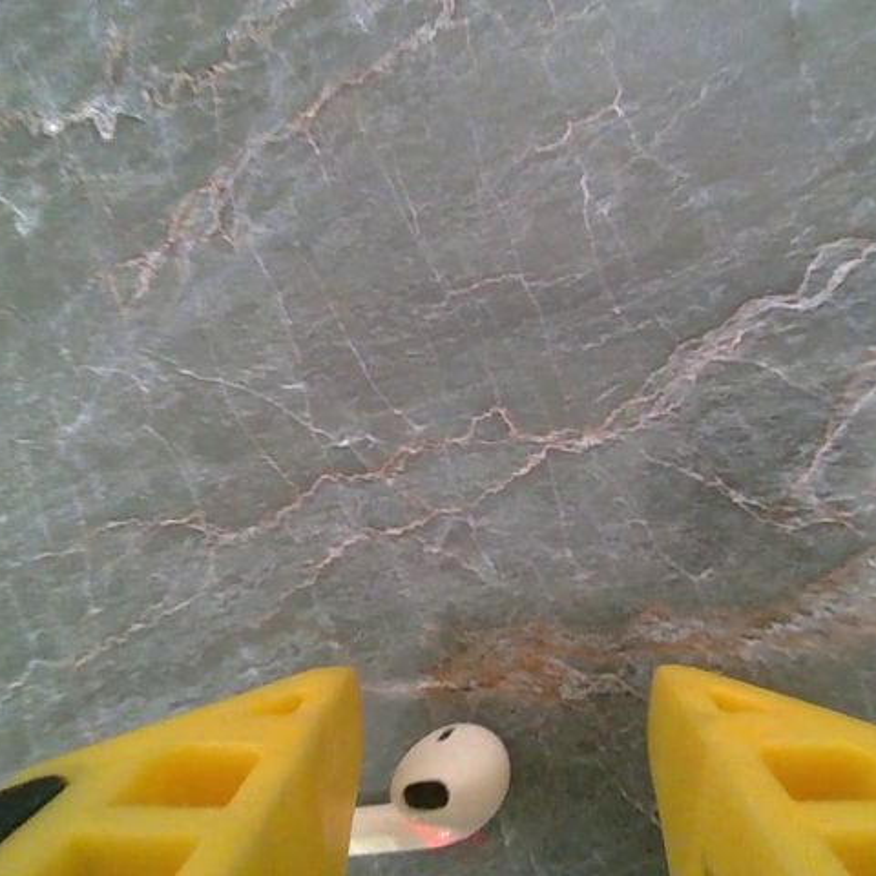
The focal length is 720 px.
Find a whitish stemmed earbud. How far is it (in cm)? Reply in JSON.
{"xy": [446, 776], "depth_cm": 9.1}
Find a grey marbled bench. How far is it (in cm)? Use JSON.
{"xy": [497, 274], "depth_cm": 10.5}
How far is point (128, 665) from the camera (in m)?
0.122
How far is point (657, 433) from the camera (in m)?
0.097
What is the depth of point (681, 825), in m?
0.079
